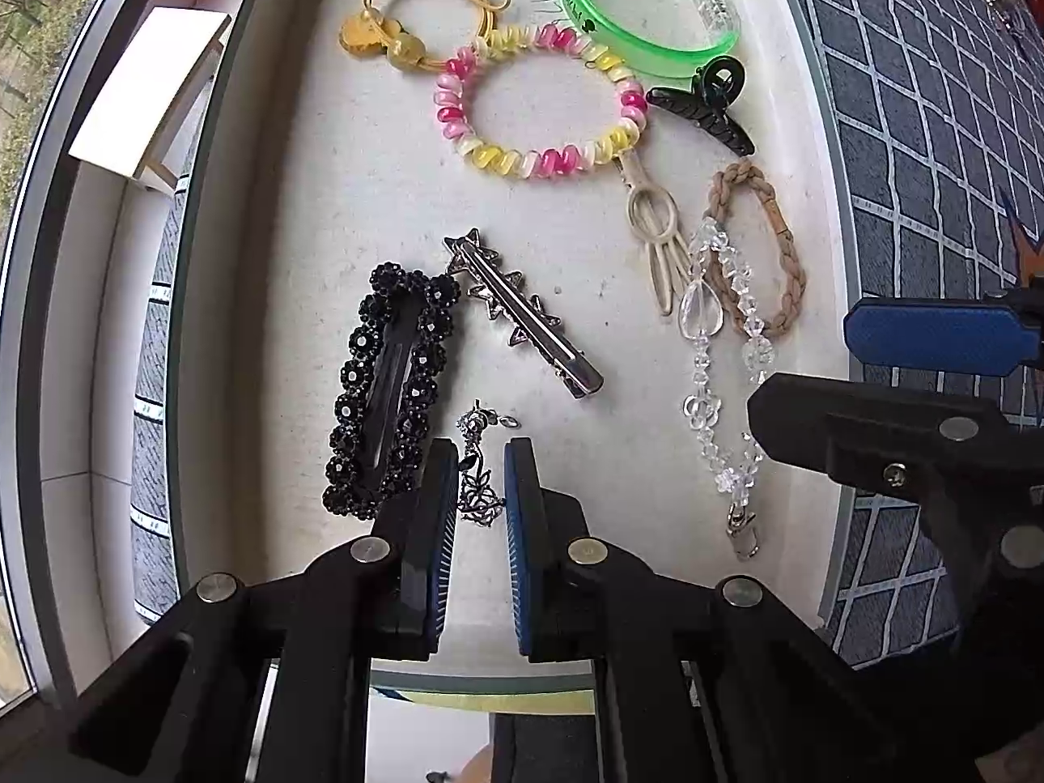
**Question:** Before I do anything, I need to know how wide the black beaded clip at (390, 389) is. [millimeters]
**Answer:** 30 millimeters

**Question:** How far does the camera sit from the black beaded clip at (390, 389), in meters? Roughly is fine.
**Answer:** 0.15 meters

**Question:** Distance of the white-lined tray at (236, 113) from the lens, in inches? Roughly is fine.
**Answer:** 6 inches

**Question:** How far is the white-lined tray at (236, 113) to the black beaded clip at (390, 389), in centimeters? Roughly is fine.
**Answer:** 11 centimeters

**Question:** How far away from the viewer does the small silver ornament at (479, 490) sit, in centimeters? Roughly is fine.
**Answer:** 15 centimeters

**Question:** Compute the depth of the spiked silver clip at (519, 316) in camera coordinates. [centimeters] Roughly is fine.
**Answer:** 15 centimeters

